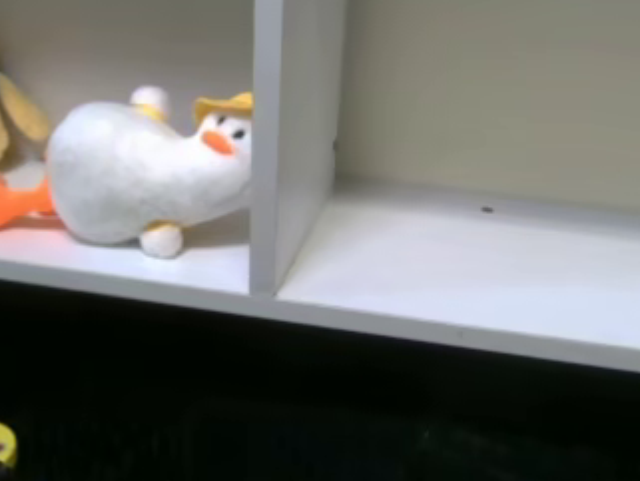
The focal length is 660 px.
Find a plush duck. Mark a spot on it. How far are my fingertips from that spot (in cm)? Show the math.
Where the fingertips would meet: at (333, 478), depth ≈ 9.9 cm
Plush duck: at (142, 182), depth ≈ 33.7 cm
Forward = object depth - fingertip depth = 33.7 - 9.9 = 23.8 cm
Right of the fingertips ≈ -9.8 cm
Down from the fingertips ≈ -8.0 cm
Straight-line distance = √(forward² + right² + down²) = √(23.8² + (-9.8)² + (-8.0)²) = 27.0 cm
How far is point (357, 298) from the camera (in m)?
0.332
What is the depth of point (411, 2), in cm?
43.0
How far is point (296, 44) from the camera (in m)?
0.297
